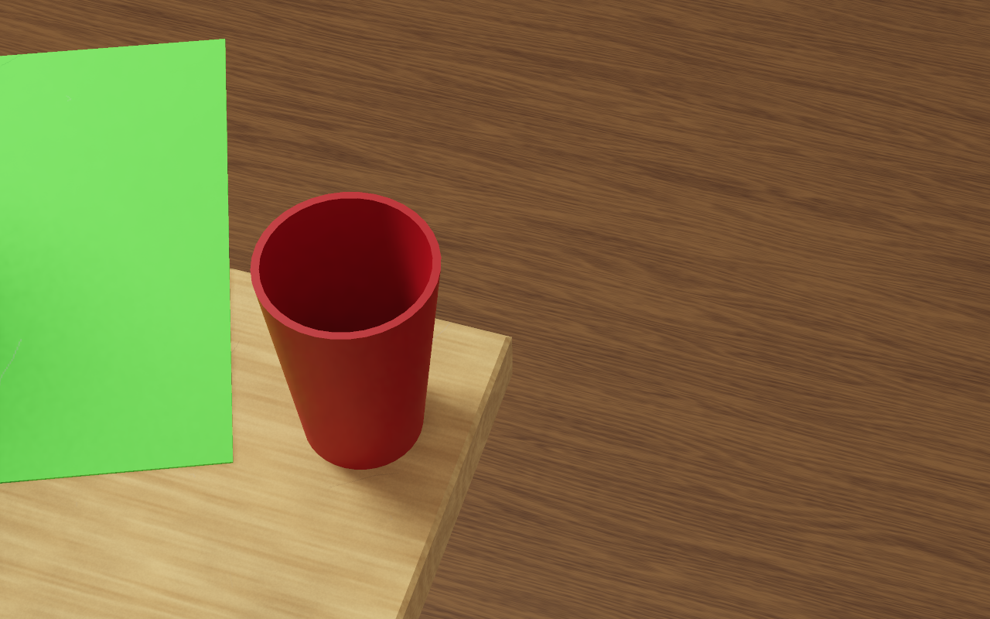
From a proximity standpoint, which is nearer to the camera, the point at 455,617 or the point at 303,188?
the point at 455,617

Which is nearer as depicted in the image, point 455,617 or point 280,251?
point 280,251

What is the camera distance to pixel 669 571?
1.440 metres

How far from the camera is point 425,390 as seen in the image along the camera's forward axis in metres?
0.725

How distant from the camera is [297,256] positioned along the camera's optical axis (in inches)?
27.82

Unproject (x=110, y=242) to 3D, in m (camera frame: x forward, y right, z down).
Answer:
(0.809, -0.161, -0.028)

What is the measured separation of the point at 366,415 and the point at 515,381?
33.32 inches

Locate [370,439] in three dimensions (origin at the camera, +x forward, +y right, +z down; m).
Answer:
(0.720, -0.046, 0.048)

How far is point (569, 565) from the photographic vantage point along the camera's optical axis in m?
1.444

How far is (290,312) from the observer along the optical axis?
2.351 feet

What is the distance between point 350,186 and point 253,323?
0.903 meters

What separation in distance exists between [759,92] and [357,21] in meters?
0.379

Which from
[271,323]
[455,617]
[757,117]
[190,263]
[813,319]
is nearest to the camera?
[271,323]

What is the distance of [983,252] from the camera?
1625 mm

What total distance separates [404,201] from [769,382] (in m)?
0.355

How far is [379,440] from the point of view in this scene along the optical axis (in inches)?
28.45

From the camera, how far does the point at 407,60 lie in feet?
5.814

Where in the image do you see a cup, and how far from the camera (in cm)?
(347, 289), 73.0 cm
